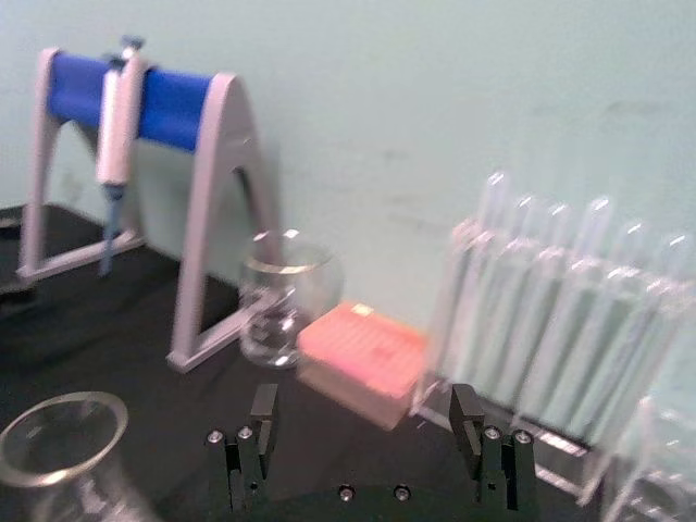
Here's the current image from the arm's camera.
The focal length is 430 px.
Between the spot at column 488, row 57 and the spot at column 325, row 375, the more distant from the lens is the spot at column 325, row 375.
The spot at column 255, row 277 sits 15.7 inches from the camera.
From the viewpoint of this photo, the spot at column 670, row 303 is 11.4 inches away.
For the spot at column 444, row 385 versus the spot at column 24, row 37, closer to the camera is the spot at column 444, row 385.
